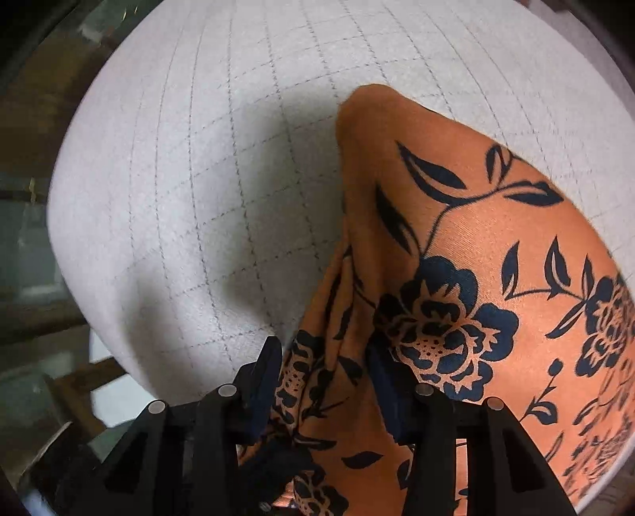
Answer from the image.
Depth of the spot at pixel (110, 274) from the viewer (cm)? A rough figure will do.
14
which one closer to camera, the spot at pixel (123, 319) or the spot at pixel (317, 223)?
spot at pixel (317, 223)
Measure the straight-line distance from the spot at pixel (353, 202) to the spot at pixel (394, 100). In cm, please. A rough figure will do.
5
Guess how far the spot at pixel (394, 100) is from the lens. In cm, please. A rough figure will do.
9
